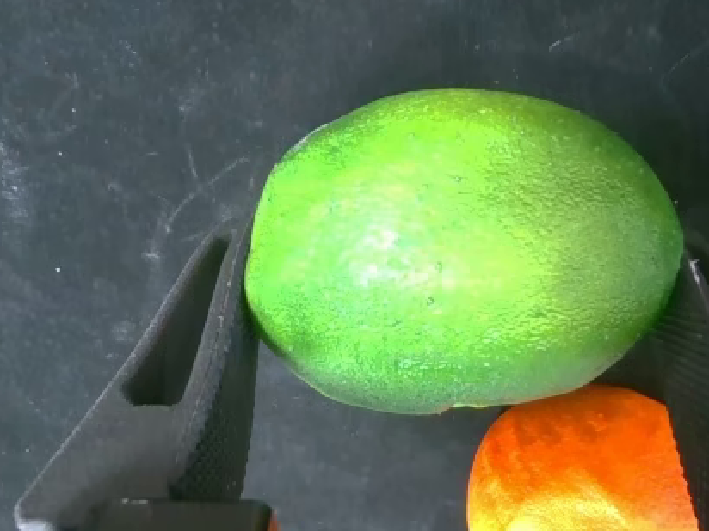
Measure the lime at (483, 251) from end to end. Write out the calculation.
Actual size ~ 7.7 cm
Edge pixels: (250, 251), (682, 251)
Apparent size = 682 - 250 = 432 px
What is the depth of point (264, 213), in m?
0.098
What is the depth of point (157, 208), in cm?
13.6
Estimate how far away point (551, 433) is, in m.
0.142
